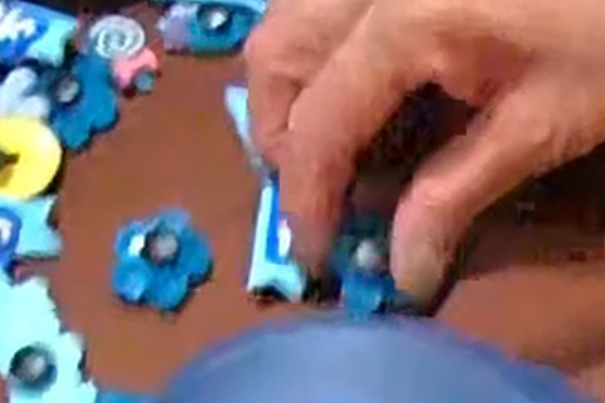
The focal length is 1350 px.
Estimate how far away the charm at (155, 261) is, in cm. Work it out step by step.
Edges: (162, 211), (162, 312)
Real span ~ 2.6 cm
Span in the image = 312 - 211 = 101 px
Depth = focal length * real span / span in the image = 1350 * 2.6 / 101 = 34.8 cm
